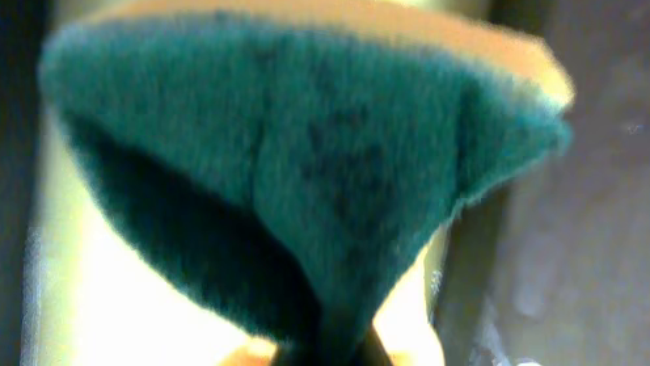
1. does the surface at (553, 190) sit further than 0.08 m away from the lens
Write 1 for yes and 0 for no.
1
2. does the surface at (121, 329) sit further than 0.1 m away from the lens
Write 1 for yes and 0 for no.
1
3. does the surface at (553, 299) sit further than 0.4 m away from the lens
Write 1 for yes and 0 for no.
0
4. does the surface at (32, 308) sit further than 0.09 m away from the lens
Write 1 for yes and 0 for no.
1
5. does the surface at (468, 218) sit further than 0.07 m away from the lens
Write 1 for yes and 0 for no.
1
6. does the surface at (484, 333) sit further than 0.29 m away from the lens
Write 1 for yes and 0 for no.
0
